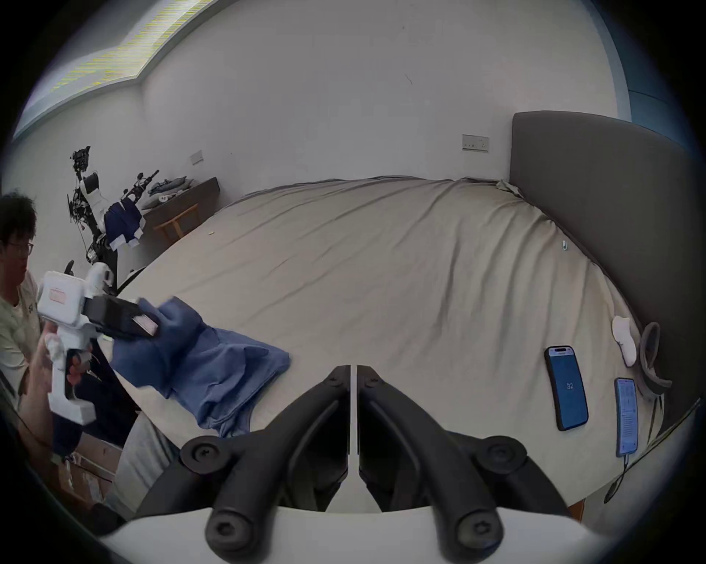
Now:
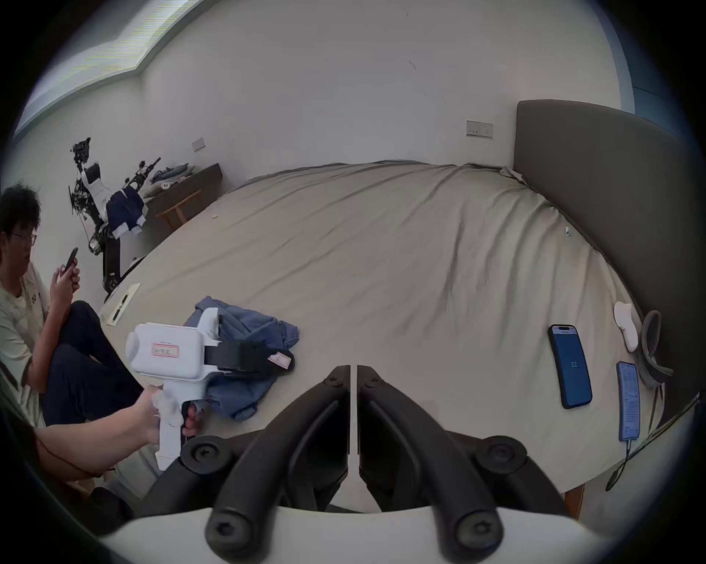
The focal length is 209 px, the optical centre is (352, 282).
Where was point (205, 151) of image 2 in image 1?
[203, 164]
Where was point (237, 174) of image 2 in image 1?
[235, 189]
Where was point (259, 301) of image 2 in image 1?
[253, 325]
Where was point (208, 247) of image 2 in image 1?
[204, 265]
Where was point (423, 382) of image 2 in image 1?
hidden
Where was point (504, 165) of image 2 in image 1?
[500, 178]
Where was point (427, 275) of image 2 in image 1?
[422, 299]
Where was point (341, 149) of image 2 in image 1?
[337, 165]
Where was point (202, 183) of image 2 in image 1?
[199, 197]
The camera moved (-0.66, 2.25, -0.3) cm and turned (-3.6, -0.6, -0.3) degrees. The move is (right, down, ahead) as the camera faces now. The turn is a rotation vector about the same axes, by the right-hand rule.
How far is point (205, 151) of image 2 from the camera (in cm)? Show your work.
In image 1: (203, 164)
Lens distortion: too large to triangulate
Estimated depth ≈ 131.9 cm
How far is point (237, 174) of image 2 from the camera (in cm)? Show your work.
In image 1: (235, 189)
Lens distortion: too large to triangulate
Estimated depth ≈ 146.7 cm
